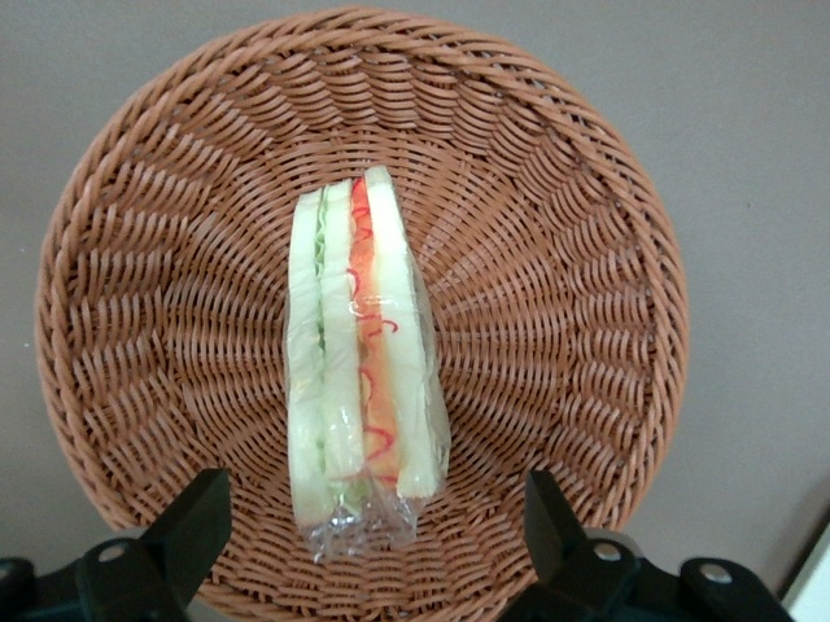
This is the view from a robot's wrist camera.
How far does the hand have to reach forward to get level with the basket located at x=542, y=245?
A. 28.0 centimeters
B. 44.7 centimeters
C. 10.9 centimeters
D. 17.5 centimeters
C. 10.9 centimeters
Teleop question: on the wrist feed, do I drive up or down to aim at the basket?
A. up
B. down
A. up
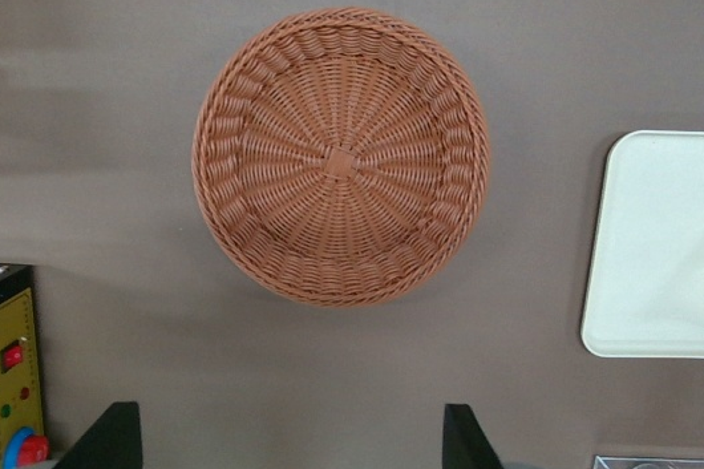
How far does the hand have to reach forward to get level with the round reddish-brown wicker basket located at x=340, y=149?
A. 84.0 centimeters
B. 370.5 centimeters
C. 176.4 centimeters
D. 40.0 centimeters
D. 40.0 centimeters
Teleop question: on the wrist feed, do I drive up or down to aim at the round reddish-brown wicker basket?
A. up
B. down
A. up
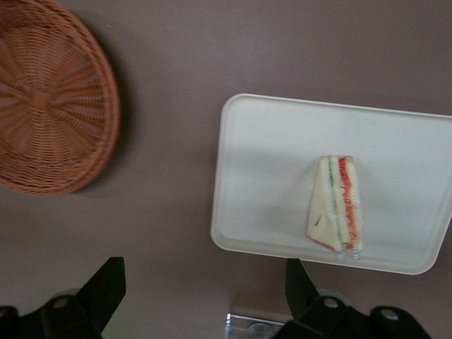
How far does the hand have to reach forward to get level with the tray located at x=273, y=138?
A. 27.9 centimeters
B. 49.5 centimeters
A. 27.9 centimeters
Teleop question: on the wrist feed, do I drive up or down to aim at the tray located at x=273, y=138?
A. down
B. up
B. up
